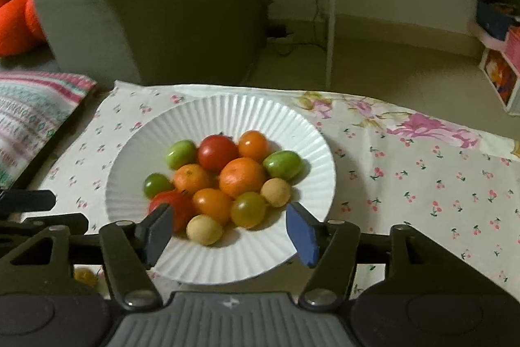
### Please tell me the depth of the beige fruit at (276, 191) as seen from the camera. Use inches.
9.7in

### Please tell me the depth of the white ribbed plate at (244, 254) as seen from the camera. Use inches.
8.8in

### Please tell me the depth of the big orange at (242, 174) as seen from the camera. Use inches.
10.3in

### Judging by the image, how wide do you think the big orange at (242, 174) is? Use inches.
1.7in

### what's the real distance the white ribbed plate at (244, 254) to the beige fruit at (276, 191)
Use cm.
5.8cm

